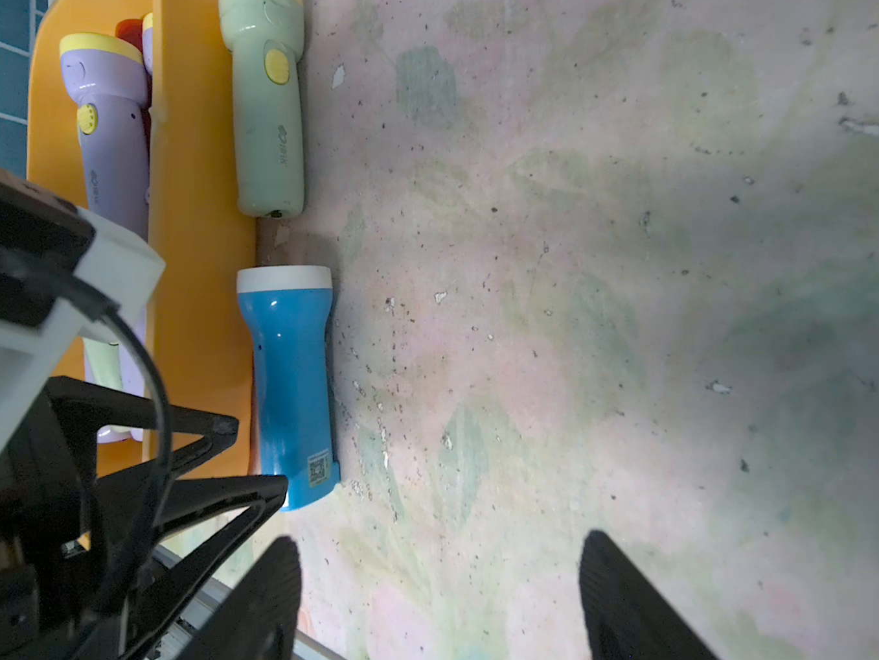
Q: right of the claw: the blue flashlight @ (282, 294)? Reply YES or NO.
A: NO
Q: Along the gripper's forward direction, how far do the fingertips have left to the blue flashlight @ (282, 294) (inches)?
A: 5.2 inches from the fingertips.
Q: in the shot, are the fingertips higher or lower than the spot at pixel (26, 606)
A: In the shot, the fingertips appear higher than the spot at pixel (26, 606).
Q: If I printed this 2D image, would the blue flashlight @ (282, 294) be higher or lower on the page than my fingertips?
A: The blue flashlight @ (282, 294) is higher in the 2D image.
